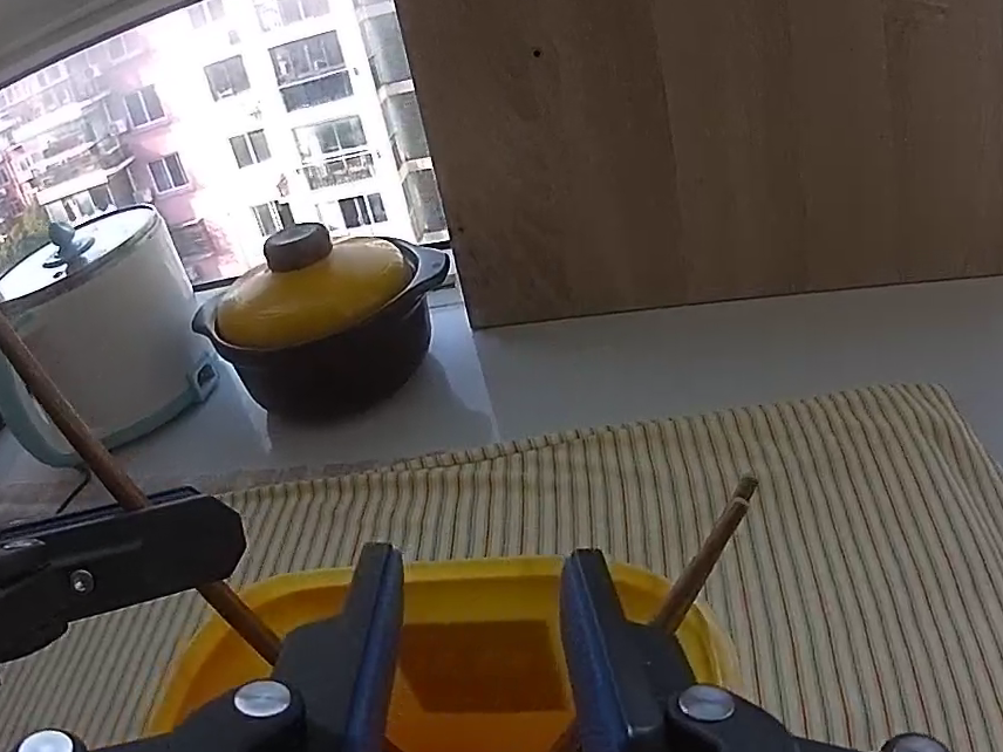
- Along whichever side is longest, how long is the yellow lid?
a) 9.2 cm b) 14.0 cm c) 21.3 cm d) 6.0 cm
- b
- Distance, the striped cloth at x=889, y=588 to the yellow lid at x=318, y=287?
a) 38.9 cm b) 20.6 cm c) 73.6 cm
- a
